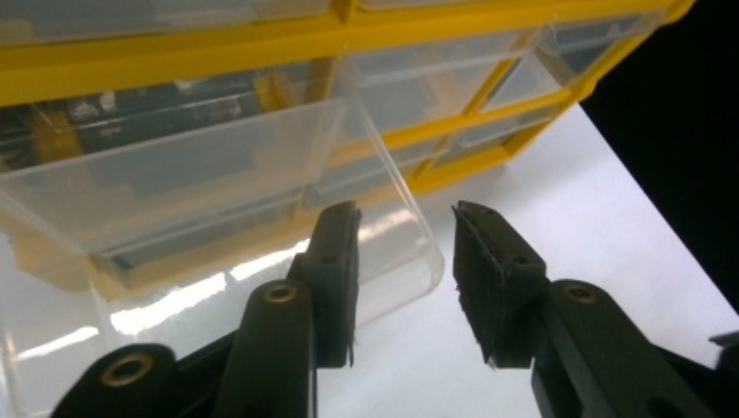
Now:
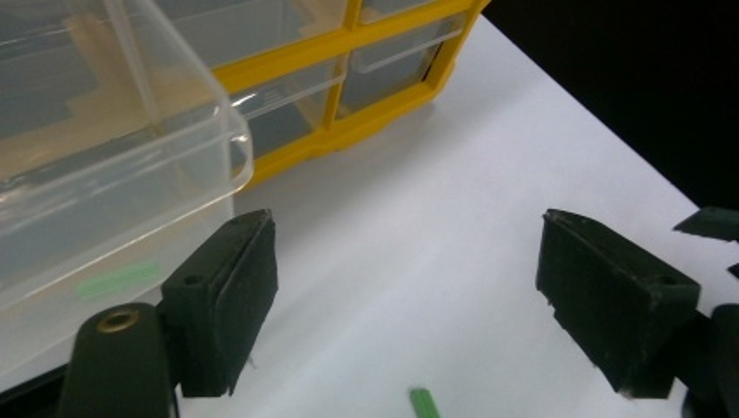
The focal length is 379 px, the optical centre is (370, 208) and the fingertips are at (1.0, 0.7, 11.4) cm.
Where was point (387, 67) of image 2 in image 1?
[483, 142]
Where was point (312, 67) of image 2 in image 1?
[424, 140]
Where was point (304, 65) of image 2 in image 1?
[421, 140]
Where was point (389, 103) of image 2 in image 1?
[470, 162]
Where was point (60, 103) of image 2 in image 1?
[247, 156]
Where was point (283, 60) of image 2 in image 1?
[408, 135]
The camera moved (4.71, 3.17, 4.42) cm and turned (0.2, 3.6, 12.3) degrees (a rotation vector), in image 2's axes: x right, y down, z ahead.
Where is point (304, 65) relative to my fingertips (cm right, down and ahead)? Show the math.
Same point in image 1: (421, 140)
Lens distortion: small
Without the rotation = (421, 140) rotated by (-0.2, -3.6, -12.3) degrees = (382, 135)
Shift in x = 382 - 304 = 78 px
Pixels from centre = 382 - 370 = 12 px
Depth = (focal length · move right - pixels from centre · move ahead) / shift = (379 · 4.71 - 12 · 4.42) / 78 = (1785.09 - 53.04) / 78 = 1732.05 / 78 = 22.2 cm
Right of the camera = (x - centre x) · depth / focal length = (304 - 370) · 22.2 / 379 = -3.9 cm
Down from the camera = (y - centre y) · depth / focal length = (65 - 208) · 22.2 / 379 = -8.4 cm
From the fingertips = (right, down, depth) - fingertips = (-3.9, -8.4, 22.2) - (1.0, 0.7, 11.4) = (-4.9, -9.1, 10.8) cm
Is that point where the fingertips would close? no
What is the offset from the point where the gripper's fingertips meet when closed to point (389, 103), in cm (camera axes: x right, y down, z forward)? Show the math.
Same point in image 1: (470, 162)
Lens distortion: small
Without the rotation = (470, 162) rotated by (-0.2, -3.6, -12.3) degrees = (433, 147)
Shift in x = 433 - 389 = 44 px
Pixels from centre = 433 - 370 = 63 px
Depth = (focal length · move right - pixels from centre · move ahead) / shift = (379 · 4.71 - 63 · 4.42) / 44 = (1785.09 - 278.46) / 44 = 1506.63 / 44 = 34.2 cm
Right of the camera = (x - centre x) · depth / focal length = (389 - 370) · 34.2 / 379 = 1.7 cm
Down from the camera = (y - centre y) · depth / focal length = (103 - 208) · 34.2 / 379 = -9.5 cm
From the fingertips = (right, down, depth) - fingertips = (1.7, -9.5, 34.2) - (1.0, 0.7, 11.4) = (0.7, -10.2, 22.8) cm
Is that point where the fingertips would close? no
